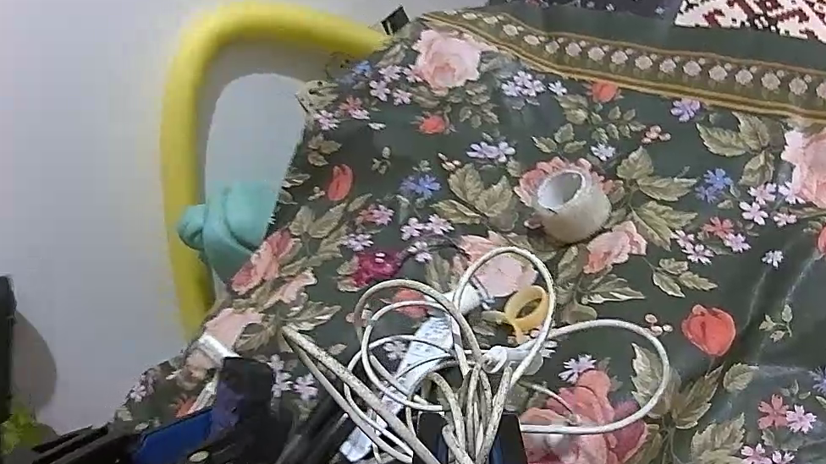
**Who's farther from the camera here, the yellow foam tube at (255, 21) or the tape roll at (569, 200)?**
the yellow foam tube

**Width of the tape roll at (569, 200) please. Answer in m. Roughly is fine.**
around 0.04 m

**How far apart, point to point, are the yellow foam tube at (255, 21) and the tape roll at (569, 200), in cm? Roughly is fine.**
around 75 cm

